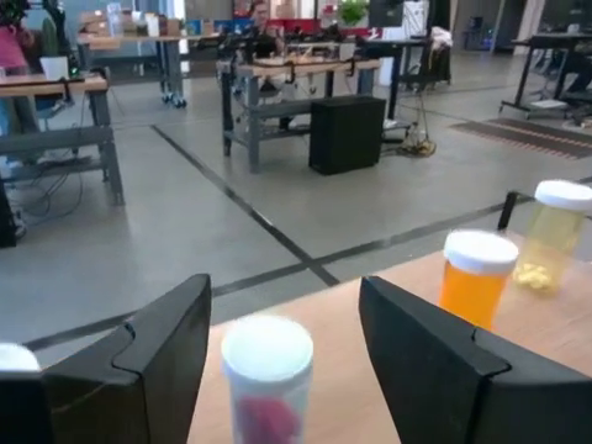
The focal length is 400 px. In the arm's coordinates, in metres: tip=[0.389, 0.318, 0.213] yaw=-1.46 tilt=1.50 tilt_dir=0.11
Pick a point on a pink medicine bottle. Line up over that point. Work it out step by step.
Pink medicine bottle: at (267, 376)
Where the gripper would land: (292, 335)
Gap right in the picture ≈ -0.008 m
Gap up in the picture ≈ -0.013 m
Picture right, in the arm's axes = (cos(yaw), sin(yaw)) = (cos(-1.46), sin(-1.46)) = (0.111, -0.994)
Picture up, in the arm's axes = (-sin(yaw), cos(yaw)) = (0.994, 0.111)
Move = gap right × picture right + gap up × picture up = -0.008 × (0.111, -0.994) + (-0.013) × (0.994, 0.111) = (-0.014, 0.007) m
Goal = tip + move = (0.389, 0.318) + (-0.014, 0.007) = (0.375, 0.325) m
Distance to move = √((-0.014)² + 0.007²) = 0.016 m
Already lined up (within 0.02 m)? 0.016 < 0.02, so yes
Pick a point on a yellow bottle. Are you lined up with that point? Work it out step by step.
Yellow bottle: at (554, 234)
Where the gripper would land: (292, 335)
Gap right in the picture ≈ 0.154 m
Gap up in the picture ≈ 0.106 m
Picture right, in the arm's axes = (cos(yaw), sin(yaw)) = (cos(-1.46), sin(-1.46)) = (0.111, -0.994)
Picture up, in the arm's axes = (-sin(yaw), cos(yaw)) = (0.994, 0.111)
Move = gap right × picture right + gap up × picture up = 0.154 × (0.111, -0.994) + 0.106 × (0.994, 0.111) = (0.122, -0.141) m
Goal = tip + move = (0.389, 0.318) + (0.122, -0.141) = (0.511, 0.177) m
Distance to move = √(0.122² + (-0.141)²) = 0.186 m
Lined up (within 0.02 m)? 0.186 ≥ 0.02, so no
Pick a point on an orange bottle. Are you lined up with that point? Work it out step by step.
Orange bottle: at (475, 279)
Where the gripper would land: (292, 335)
Gap right in the picture ≈ 0.075 m
Gap up in the picture ≈ 0.042 m
Picture right, in the arm's axes = (cos(yaw), sin(yaw)) = (cos(-1.46), sin(-1.46)) = (0.111, -0.994)
Picture up, in the arm's axes = (-sin(yaw), cos(yaw)) = (0.994, 0.111)
Move = gap right × picture right + gap up × picture up = 0.075 × (0.111, -0.994) + 0.042 × (0.994, 0.111) = (0.050, -0.070) m
Goal = tip + move = (0.389, 0.318) + (0.050, -0.070) = (0.439, 0.248) m
Distance to move = √(0.050² + (-0.070)²) = 0.086 m
Lined up (within 0.02 m)? 0.086 ≥ 0.02, so no
